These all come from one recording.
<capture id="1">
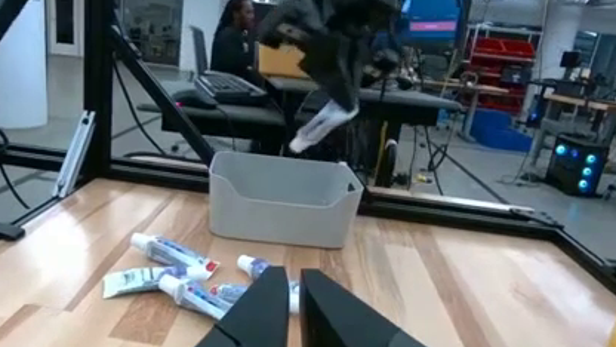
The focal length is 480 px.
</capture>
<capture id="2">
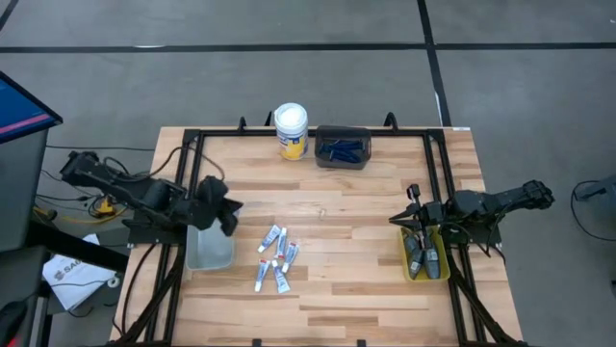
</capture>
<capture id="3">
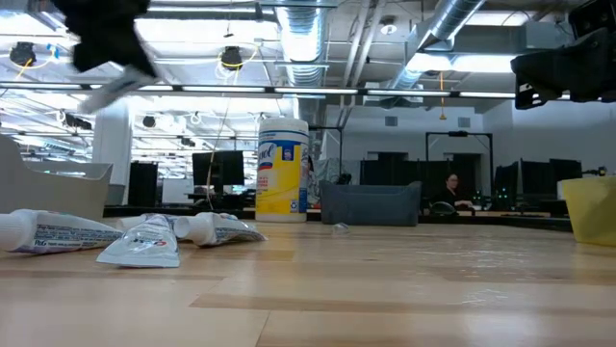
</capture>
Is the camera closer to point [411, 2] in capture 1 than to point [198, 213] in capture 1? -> No
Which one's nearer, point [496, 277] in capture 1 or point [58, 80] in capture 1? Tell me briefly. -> It's point [496, 277] in capture 1.
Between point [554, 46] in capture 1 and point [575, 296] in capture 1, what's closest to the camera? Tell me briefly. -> It looks like point [575, 296] in capture 1 is nearer.
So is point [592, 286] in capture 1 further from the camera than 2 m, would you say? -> No
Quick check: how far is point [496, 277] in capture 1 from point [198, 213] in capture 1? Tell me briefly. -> Estimated: 0.400 m.
